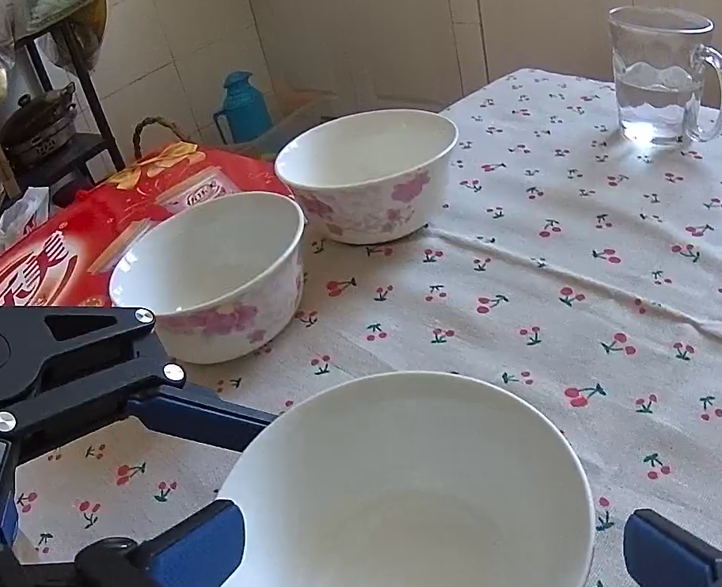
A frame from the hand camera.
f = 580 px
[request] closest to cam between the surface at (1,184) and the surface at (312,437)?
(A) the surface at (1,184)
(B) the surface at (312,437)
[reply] (B) the surface at (312,437)
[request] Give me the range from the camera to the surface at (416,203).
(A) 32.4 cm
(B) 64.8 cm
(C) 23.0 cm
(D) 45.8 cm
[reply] (A) 32.4 cm
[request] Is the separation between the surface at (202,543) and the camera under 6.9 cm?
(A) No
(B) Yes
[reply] (A) No
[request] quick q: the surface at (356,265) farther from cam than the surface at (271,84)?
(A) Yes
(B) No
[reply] (B) No
